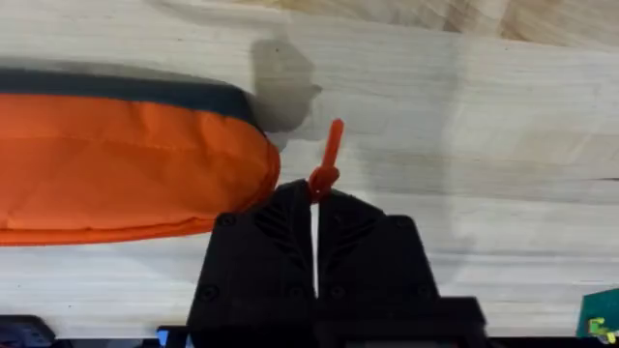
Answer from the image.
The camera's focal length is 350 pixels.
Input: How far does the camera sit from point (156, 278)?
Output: 36.7 cm
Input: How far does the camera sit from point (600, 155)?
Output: 27.4 cm
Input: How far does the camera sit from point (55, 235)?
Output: 15.7 cm
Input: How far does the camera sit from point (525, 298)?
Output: 45.5 cm
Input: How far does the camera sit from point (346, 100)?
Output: 22.4 cm
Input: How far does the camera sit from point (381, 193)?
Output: 29.2 cm
